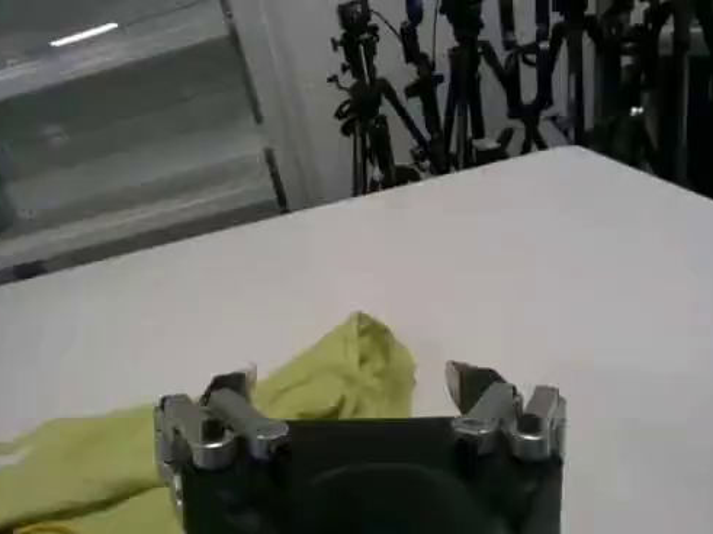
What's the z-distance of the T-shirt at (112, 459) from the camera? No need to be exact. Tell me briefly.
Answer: Maybe 12 inches.
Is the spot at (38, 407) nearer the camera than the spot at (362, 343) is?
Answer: No.
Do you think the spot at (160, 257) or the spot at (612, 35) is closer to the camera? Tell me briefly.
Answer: Should be the spot at (160, 257).
